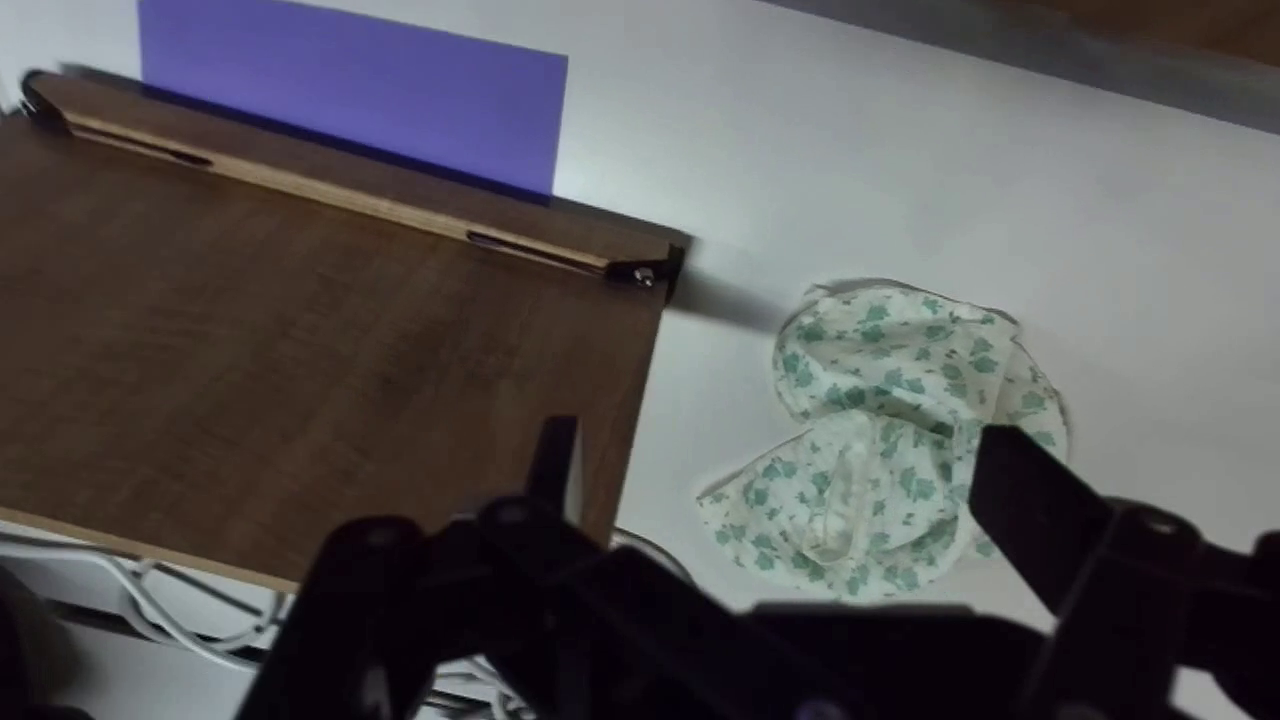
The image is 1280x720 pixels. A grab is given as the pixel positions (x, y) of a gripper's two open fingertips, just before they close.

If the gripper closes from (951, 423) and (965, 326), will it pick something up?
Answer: Yes

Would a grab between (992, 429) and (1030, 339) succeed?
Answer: No

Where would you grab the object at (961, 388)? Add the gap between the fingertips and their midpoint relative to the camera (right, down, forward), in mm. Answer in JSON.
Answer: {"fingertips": [[908, 414], [941, 322]], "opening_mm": 61, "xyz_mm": [170, 3, 443]}

